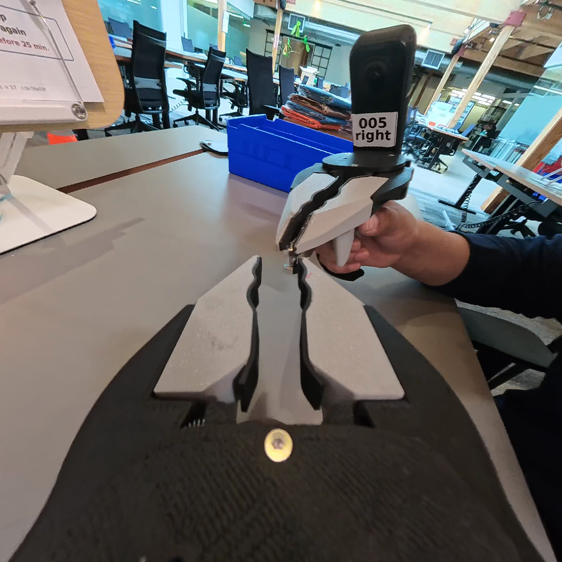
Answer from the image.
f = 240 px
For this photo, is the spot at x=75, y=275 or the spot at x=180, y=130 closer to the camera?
The spot at x=75, y=275.
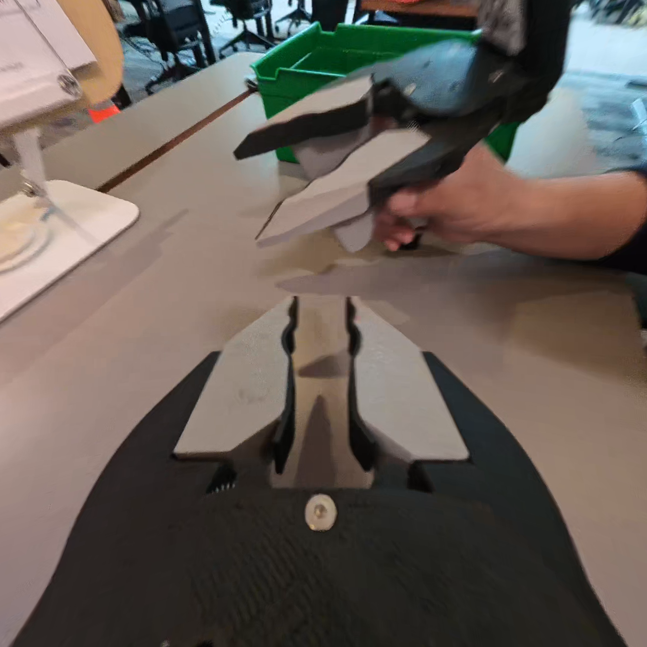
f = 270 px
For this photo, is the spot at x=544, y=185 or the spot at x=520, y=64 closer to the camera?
The spot at x=520, y=64.
